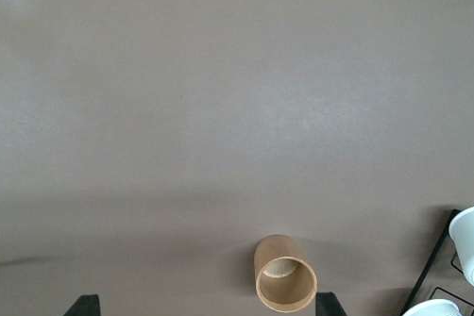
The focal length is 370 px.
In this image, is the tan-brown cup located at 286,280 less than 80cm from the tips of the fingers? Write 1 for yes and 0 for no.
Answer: 1
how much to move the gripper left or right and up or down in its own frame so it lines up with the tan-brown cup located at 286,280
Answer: 9.9cm right, then 17.2cm down
